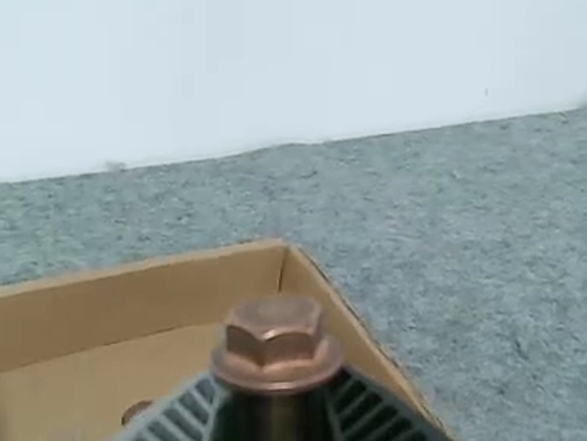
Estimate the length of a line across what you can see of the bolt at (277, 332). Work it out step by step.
True span ≈ 1.7 cm
Opposite edges: (277, 295), (277, 392)
Apparent span = 392 − 295 = 97 px
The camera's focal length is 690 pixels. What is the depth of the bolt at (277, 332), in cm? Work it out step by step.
Distance = focal length × true span / apparent span = 690 × 1.7 / 97 = 12.1 cm
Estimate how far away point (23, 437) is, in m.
0.270
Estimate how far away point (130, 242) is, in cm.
38.5
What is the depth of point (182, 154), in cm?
46.6
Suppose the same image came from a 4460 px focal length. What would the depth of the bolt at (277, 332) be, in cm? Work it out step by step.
Distance = focal length × true span / apparent span = 4460 × 1.7 / 97 = 78.2 cm
